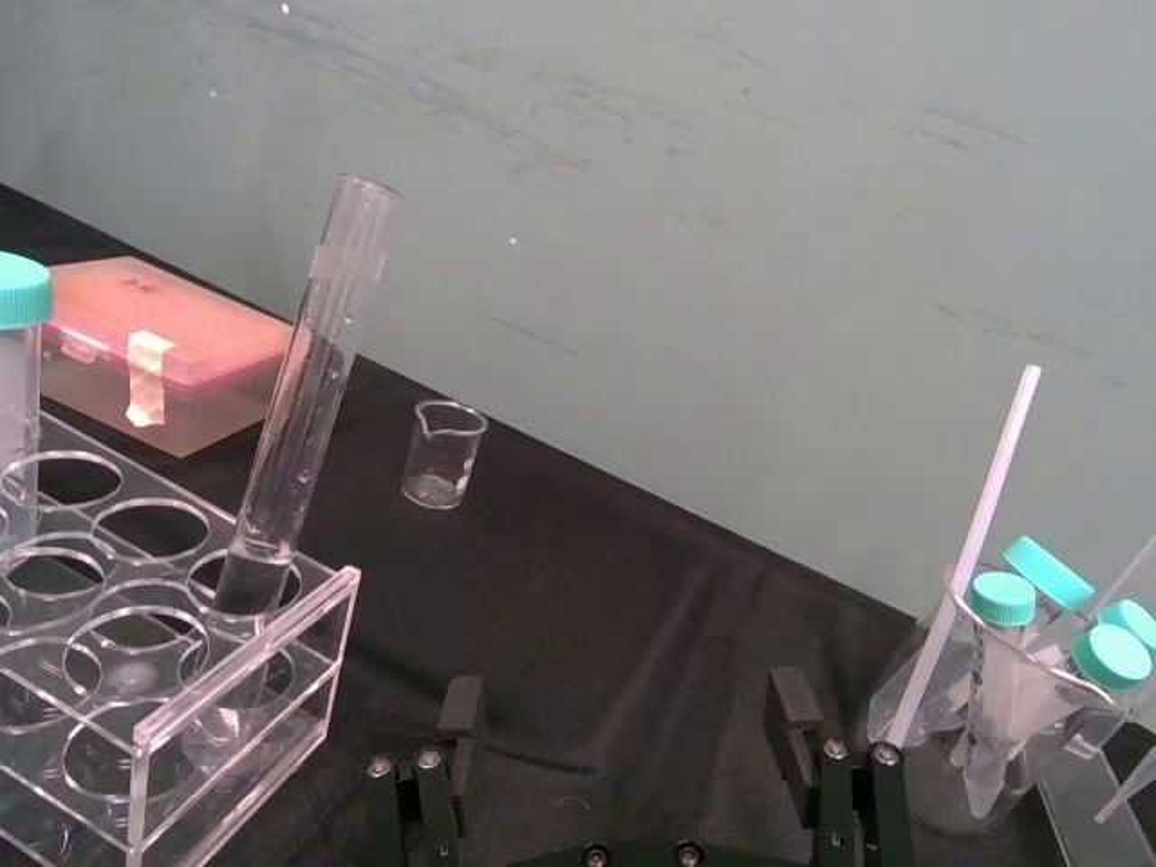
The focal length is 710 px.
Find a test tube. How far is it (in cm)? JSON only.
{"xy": [347, 266], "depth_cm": 18.5}
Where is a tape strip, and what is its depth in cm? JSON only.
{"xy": [147, 347], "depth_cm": 33.6}
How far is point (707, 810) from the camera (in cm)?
28.0
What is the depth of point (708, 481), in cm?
77.3
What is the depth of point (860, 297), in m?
0.663
